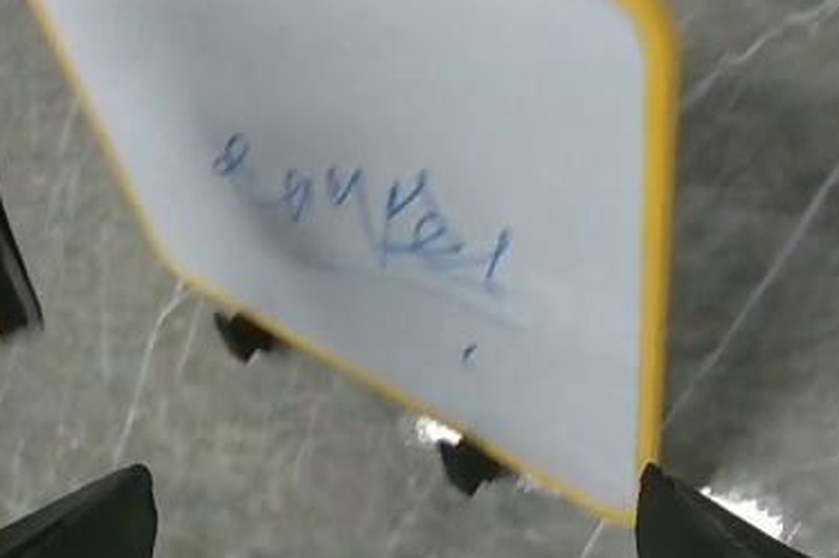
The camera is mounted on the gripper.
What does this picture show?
It shows a white board with a yellow border and blue pen marks, over a grey floor with pale veins.
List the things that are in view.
A yellow-edged whiteboard with blue marks, small black pieces at its edge, a grey veined floor, dark gripper fingers and part of a black object at the left.
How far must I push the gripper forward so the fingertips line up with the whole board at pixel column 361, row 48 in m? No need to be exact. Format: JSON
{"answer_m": 0.15}
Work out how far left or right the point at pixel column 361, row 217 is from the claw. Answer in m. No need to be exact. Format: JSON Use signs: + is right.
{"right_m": -0.02}
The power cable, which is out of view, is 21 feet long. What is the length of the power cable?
21 feet
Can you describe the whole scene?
A whiteboard with a yellow edge is seen at an angle above a grey, marble-like floor with pale veins. Blue handwriting and some faint smears are on the board. Dark gripper fingers show at the bottom corners, and two small black pieces stick out by the board's lower edge.
